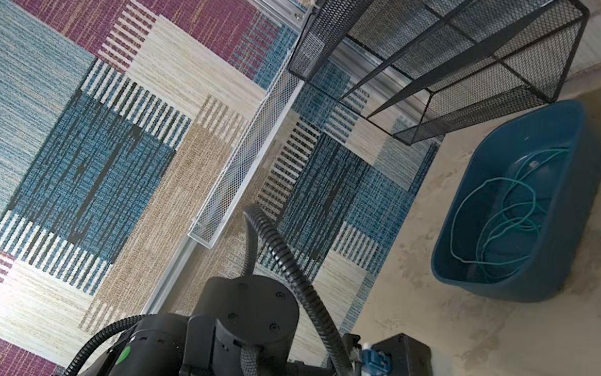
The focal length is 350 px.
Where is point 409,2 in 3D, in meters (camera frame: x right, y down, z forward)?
(0.184, -0.291, 0.636)

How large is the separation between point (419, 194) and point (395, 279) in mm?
196

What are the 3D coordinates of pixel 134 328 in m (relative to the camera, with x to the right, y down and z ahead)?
(-0.144, 0.114, 0.286)

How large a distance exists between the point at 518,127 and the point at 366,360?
44.9 cm

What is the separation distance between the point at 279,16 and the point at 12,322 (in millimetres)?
801

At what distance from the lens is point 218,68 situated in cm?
77.5

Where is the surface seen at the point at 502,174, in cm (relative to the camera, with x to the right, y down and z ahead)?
(31.3, -1.7, 55.9)

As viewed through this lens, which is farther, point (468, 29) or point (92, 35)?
point (92, 35)

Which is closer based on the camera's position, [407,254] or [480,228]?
[480,228]

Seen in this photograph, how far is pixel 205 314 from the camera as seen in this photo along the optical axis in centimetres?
21.9

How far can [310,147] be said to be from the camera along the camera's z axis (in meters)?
0.815

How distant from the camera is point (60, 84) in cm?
68.9

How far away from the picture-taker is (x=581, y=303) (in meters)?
0.364

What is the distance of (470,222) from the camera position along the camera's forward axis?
1.744 ft

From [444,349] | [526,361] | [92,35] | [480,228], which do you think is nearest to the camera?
[526,361]

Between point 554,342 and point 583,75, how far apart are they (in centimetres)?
38.5

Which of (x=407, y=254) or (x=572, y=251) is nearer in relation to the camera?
(x=572, y=251)

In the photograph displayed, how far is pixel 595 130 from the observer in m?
0.418

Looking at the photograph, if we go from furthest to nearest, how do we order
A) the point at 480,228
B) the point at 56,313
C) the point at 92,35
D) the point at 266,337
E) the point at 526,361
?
the point at 92,35, the point at 56,313, the point at 480,228, the point at 526,361, the point at 266,337

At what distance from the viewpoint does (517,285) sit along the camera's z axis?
0.377m

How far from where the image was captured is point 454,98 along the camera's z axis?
2.449 feet

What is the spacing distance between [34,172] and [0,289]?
21.9 cm

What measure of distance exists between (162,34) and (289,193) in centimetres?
40.7
